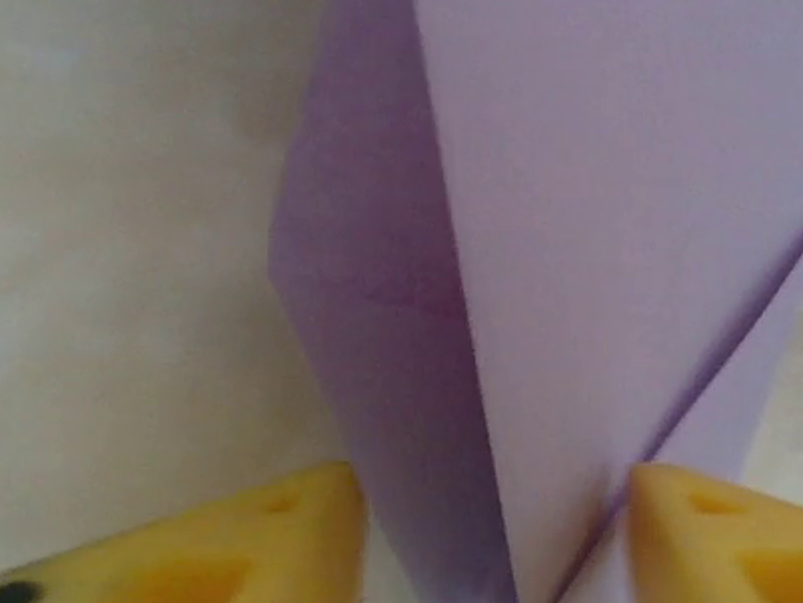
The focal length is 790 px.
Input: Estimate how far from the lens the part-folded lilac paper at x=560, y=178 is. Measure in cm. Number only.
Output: 11.1
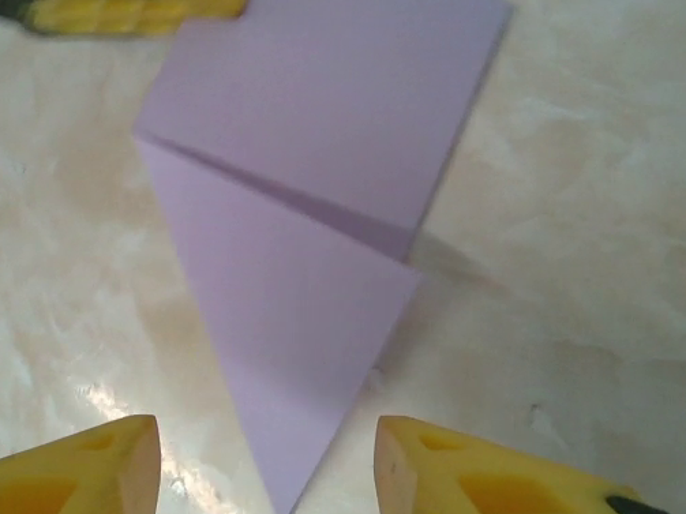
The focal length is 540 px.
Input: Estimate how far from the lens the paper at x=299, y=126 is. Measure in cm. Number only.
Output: 18.4
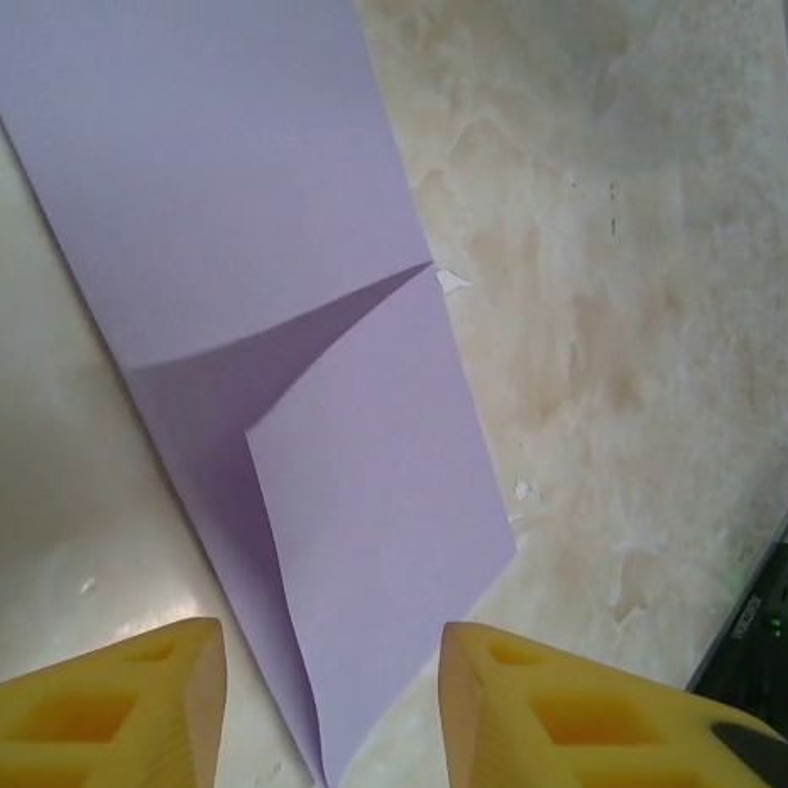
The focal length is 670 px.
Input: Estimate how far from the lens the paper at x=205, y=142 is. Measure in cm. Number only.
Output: 13.4
